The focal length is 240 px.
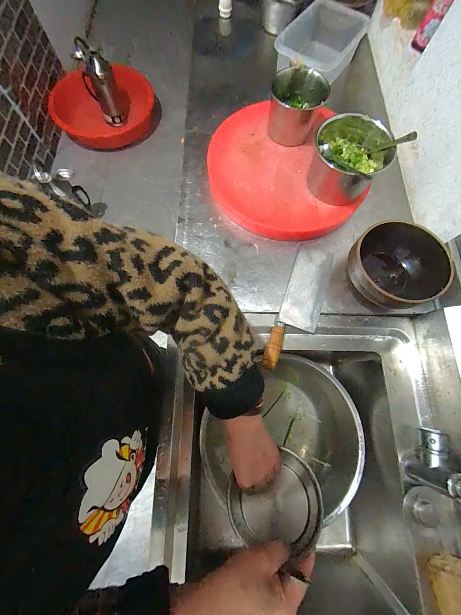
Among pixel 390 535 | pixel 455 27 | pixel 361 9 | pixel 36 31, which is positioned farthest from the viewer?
pixel 36 31

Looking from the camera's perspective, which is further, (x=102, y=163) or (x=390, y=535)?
(x=102, y=163)

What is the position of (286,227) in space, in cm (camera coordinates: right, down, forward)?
(12.7, -18.1, 54.3)

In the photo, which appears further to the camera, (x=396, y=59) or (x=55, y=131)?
(x=55, y=131)

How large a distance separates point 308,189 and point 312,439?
64.7 cm

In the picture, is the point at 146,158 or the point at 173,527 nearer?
the point at 173,527

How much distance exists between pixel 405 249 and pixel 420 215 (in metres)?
0.14

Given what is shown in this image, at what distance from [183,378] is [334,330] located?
34.5 centimetres

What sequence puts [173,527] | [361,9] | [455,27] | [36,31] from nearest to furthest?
1. [173,527]
2. [455,27]
3. [361,9]
4. [36,31]

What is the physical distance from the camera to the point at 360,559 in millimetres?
586

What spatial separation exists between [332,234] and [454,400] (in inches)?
16.66

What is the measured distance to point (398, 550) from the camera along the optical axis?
579mm

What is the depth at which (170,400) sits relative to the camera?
477 mm

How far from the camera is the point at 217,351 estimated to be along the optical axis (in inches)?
10.87

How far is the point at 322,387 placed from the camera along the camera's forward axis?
681 millimetres

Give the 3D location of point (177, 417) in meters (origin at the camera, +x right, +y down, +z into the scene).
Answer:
(-0.105, 0.219, 0.477)

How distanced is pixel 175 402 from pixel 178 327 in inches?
11.28

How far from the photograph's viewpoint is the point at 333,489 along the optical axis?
0.60 meters

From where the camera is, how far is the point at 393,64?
65.6 centimetres

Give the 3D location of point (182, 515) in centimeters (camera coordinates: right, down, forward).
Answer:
(-8.7, 37.6, 43.2)

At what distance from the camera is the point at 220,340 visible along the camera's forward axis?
0.28m

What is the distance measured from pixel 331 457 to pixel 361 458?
0.09 metres

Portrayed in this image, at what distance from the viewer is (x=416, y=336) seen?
0.53 meters
